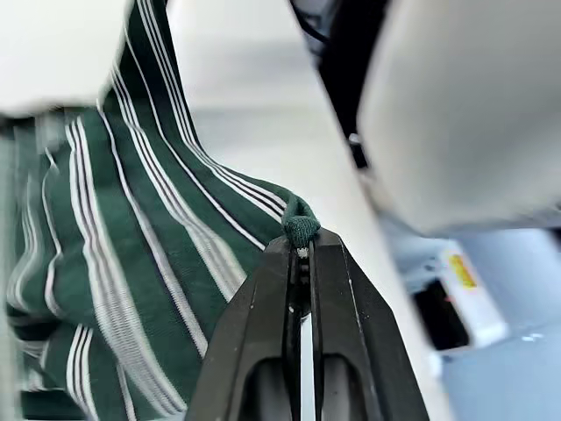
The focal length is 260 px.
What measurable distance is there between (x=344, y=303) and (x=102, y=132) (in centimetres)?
23.4

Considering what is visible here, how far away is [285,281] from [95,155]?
204mm

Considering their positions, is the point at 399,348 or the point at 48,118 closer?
the point at 399,348

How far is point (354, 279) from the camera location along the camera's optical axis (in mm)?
67

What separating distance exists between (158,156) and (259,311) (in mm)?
184

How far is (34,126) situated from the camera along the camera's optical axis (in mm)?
214

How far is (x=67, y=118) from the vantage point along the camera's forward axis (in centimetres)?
21.7

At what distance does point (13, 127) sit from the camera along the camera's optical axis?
0.214 meters

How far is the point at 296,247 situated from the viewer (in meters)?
0.084

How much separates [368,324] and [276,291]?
2.2 centimetres

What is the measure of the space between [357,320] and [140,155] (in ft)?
0.675

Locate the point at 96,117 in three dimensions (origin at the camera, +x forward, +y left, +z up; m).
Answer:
(0.215, 0.157, 0.087)

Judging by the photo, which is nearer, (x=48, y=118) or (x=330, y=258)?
(x=330, y=258)

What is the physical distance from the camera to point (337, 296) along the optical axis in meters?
0.062

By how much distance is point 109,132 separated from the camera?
209 millimetres

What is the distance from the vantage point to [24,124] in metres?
0.216

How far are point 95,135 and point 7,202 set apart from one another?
7.3 centimetres

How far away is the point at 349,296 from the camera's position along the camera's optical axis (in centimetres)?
6.2

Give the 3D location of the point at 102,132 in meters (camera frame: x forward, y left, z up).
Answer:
(0.208, 0.147, 0.073)

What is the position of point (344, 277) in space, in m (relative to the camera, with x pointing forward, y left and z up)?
(0.067, -0.014, -0.013)
